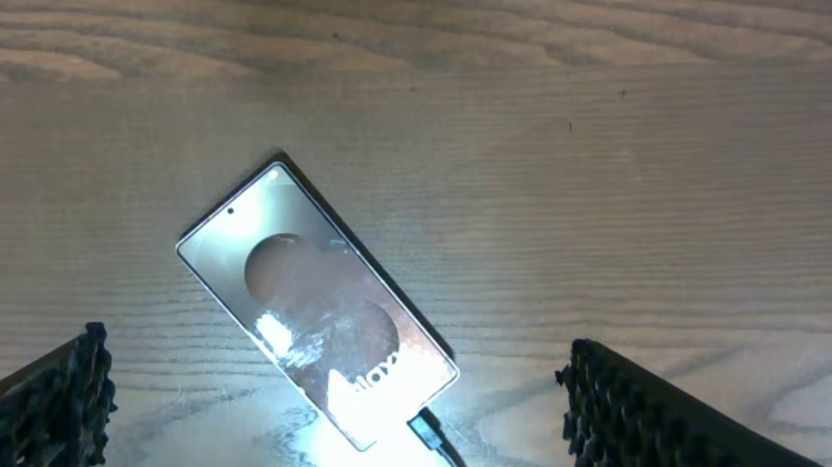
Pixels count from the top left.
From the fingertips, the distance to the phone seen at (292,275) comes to 18.2 centimetres.
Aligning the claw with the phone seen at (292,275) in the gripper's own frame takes 3.3 centimetres to the left and 9.0 centimetres down.
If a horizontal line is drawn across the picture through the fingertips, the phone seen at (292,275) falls above it.
